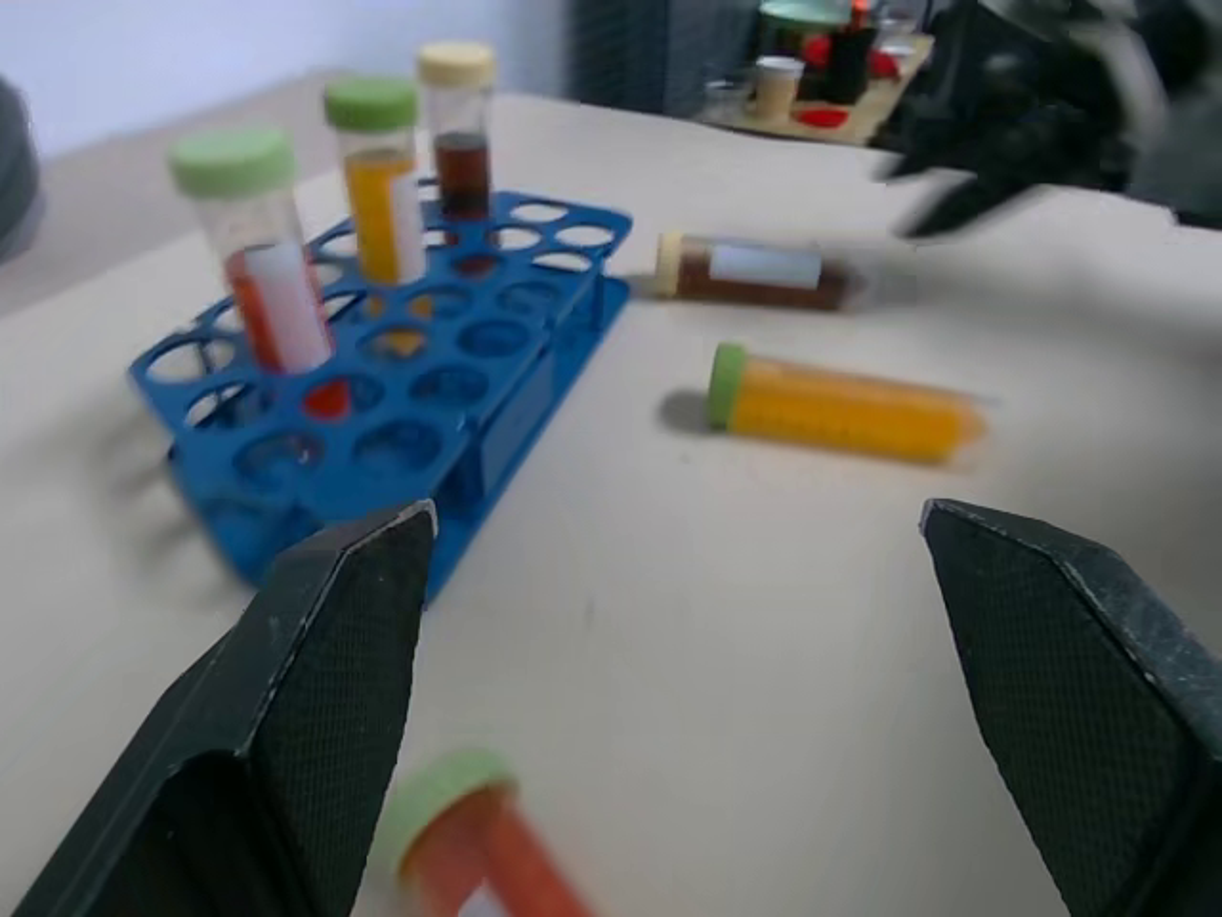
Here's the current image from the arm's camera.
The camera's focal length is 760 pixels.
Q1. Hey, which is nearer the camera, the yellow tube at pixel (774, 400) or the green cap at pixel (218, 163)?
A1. green cap

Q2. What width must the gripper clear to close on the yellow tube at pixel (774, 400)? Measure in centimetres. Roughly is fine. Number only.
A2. 3

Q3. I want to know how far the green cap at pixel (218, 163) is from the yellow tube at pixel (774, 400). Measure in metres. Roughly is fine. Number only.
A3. 0.21

